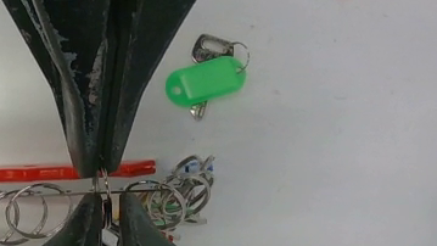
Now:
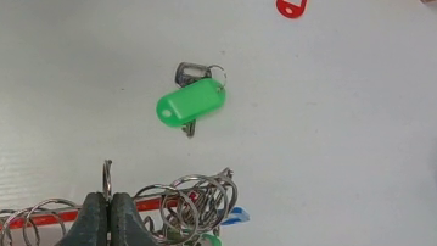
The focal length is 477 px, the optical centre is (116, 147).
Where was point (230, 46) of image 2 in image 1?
[261, 21]
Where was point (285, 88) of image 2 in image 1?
[314, 77]
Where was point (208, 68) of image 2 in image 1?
[231, 45]
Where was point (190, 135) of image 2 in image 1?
[198, 118]
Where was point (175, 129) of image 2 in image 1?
[183, 109]
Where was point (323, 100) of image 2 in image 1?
[354, 96]
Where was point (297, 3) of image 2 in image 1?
out of view
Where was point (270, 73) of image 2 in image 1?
[301, 58]
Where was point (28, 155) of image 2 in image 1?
[17, 119]
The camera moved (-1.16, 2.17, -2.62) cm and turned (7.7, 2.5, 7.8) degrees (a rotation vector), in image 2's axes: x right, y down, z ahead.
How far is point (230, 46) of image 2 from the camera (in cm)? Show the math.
Match in image 1: (261, 21)
Lens distortion: small
With the camera's turn undone = (261, 21) rotated by (-7.7, -2.5, -7.8) degrees = (222, 72)
Parallax in y = 72 − 46 = 26 px
Pixels from centre = 72 − 147 = -75 px
Depth = (focal length × move down − pixels from centre × move ahead) / parallax = (477 × 2.17 − (-75) × (-2.62)) / 26 = (1035.09 − 196.5) / 26 = 838.59 / 26 = 32.3 cm
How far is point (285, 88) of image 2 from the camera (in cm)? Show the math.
Match in image 1: (314, 77)
Lens distortion: small
With the camera's turn undone = (314, 77) rotated by (-7.7, -2.5, -7.8) degrees = (281, 118)
Parallax in y = 118 − 88 = 30 px
Pixels from centre = 118 − 147 = -29 px
Depth = (focal length × move down − pixels from centre × move ahead) / parallax = (477 × 2.17 − (-29) × (-2.62)) / 30 = (1035.09 − 75.98) / 30 = 959.11 / 30 = 32.0 cm
